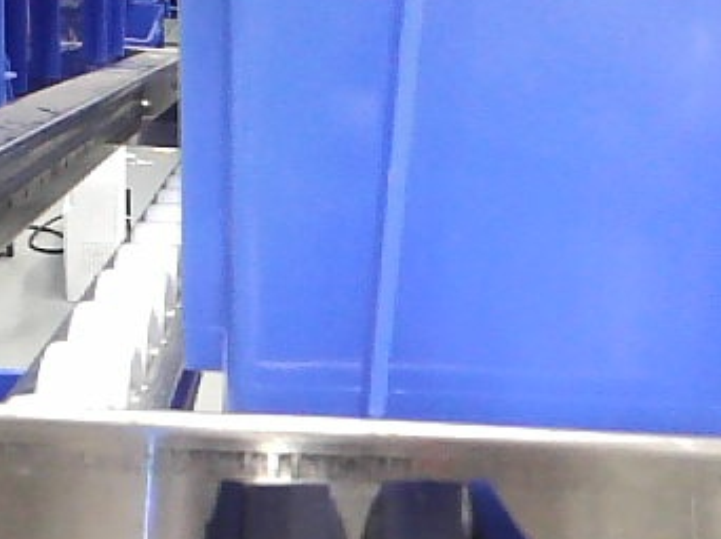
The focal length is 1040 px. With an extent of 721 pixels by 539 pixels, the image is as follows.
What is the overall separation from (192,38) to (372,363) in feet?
0.24

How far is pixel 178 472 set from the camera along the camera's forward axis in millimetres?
201

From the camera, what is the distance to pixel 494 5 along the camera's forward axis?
193 mm

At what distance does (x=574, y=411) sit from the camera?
8.66 inches

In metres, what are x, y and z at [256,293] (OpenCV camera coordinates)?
(-0.021, 0.005, 0.213)

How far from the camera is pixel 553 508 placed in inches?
8.15

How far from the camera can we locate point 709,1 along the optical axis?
0.643 ft

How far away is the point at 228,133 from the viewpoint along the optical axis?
20.7 cm

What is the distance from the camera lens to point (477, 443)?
0.21 meters

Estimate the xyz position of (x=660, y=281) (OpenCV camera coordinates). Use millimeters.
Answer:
(60, 2, 214)

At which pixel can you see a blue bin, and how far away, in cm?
(608, 100), 19.9 cm

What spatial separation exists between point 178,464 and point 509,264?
75 millimetres

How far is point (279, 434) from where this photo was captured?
0.20m

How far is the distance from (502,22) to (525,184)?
0.03 metres

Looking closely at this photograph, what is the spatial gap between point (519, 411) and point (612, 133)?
0.197ft
